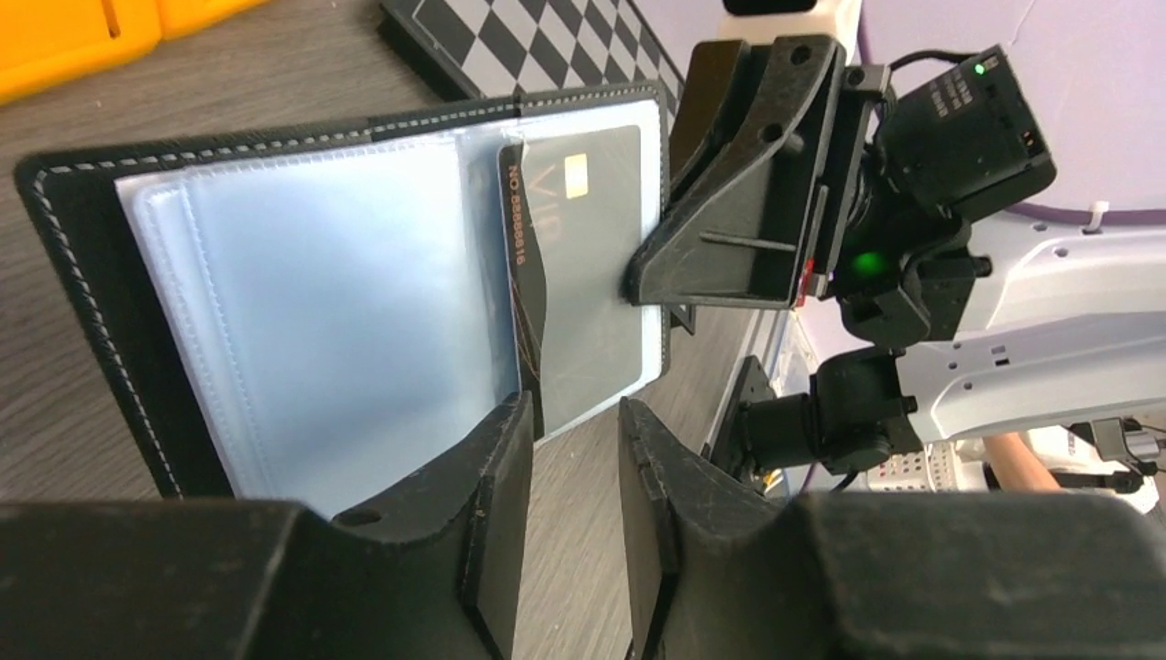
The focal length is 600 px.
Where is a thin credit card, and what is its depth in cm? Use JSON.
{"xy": [572, 186], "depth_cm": 15.7}
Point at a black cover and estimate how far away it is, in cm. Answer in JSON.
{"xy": [66, 179], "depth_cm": 8.5}
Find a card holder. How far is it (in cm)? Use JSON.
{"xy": [110, 271], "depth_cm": 9.1}
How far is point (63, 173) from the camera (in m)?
0.09
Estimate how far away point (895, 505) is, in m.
0.03
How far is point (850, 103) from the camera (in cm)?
22.3
